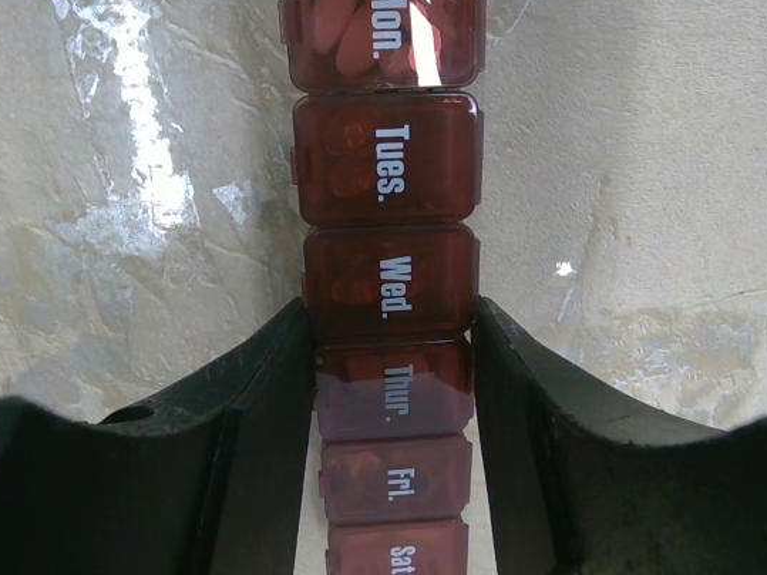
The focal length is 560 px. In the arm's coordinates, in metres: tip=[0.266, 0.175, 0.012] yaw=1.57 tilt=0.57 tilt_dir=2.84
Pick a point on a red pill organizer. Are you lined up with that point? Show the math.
Red pill organizer: at (380, 13)
Going straight down, the gripper lands at: (394, 309)
Offset right in the image ~ -0.006 m
Offset up in the image ~ 0.072 m
Image right, in the arm's axes = (cos(yaw), sin(yaw)) = (cos(1.57), sin(1.57)) = (0.001, 1.000)
Image up, in the arm's axes = (-sin(yaw), cos(yaw)) = (-1.000, 0.001)
Move = offset right * image right + offset up * image up = -0.006 * (0.001, 1.000) + 0.072 * (-1.000, 0.001) = (-0.072, -0.006) m
New position = tip + move = (0.266, 0.175) + (-0.072, -0.006) = (0.194, 0.169) m
Length of the move = sqrt((-0.072)**2 + (-0.006)**2) = 0.072 m
Lined up (within 0.02 m)? 0.072 >= 0.02, so no
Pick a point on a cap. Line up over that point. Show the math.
Cap: at (396, 282)
Going straight down, the gripper lands at: (394, 309)
Offset right in the image ~ -0.003 m
Offset up in the image ~ 0.015 m
Image right, in the arm's axes = (cos(yaw), sin(yaw)) = (cos(1.57), sin(1.57)) = (0.001, 1.000)
Image up, in the arm's axes = (-sin(yaw), cos(yaw)) = (-1.000, 0.001)
Move = offset right * image right + offset up * image up = -0.003 * (0.001, 1.000) + 0.015 * (-1.000, 0.001) = (-0.015, -0.003) m
New position = tip + move = (0.266, 0.175) + (-0.015, -0.003) = (0.251, 0.172) m
Length of the move = sqrt((-0.015)**2 + (-0.003)**2) = 0.015 m
Lined up before the move (within 0.02 m)? 0.015 < 0.02, so yes
